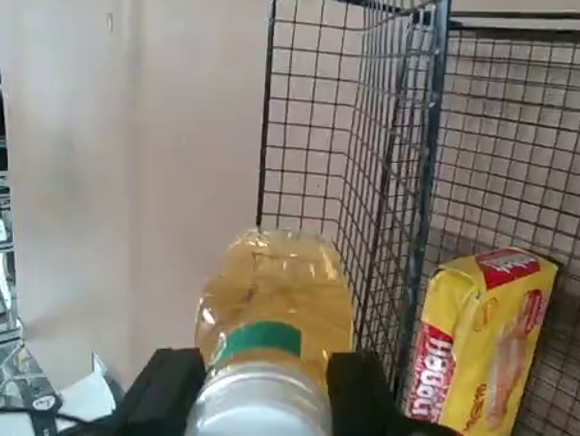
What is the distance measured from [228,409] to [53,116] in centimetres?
106.1

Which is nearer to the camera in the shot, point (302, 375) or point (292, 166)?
point (302, 375)

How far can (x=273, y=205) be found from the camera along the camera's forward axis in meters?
0.528

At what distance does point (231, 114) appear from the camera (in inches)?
22.24

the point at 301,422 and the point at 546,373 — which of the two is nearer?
the point at 301,422

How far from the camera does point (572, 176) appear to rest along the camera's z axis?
0.305 m

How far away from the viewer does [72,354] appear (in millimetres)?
1126

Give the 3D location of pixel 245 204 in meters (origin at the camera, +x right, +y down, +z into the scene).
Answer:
(-0.051, -0.015, 0.567)

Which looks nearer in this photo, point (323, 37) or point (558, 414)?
point (558, 414)

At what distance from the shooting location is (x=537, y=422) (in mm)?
341

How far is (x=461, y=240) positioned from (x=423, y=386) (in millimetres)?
125

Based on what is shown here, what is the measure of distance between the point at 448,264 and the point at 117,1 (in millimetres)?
680

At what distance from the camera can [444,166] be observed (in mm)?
371

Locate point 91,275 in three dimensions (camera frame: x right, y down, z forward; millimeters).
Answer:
(-386, 111, 972)

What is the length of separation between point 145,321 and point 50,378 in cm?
66.7

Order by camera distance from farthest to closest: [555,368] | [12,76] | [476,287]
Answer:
[12,76] > [555,368] > [476,287]

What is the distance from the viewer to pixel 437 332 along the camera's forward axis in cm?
27.6

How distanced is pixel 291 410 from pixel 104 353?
3.148 ft

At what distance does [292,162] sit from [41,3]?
799mm

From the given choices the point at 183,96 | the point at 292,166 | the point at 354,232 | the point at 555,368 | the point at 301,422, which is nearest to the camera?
the point at 301,422

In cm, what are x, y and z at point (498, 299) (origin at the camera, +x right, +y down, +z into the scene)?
(11.7, 4.6, 27.5)

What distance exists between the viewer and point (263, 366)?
0.392ft

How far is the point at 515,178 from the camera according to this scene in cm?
33.2
